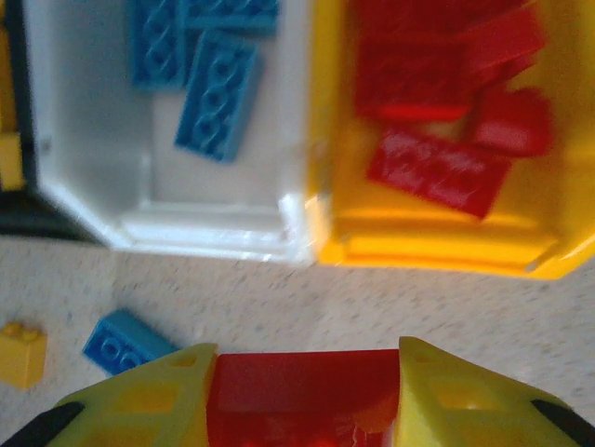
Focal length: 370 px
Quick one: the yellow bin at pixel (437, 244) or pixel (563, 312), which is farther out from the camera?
Pixel (563, 312)

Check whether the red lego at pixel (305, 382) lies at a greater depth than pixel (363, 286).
Nope

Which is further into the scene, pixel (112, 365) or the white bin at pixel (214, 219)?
Pixel (112, 365)

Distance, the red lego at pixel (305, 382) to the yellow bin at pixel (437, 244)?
Around 11.6 cm

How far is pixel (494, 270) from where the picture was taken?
Around 17.8 cm

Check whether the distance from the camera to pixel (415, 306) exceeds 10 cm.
Yep

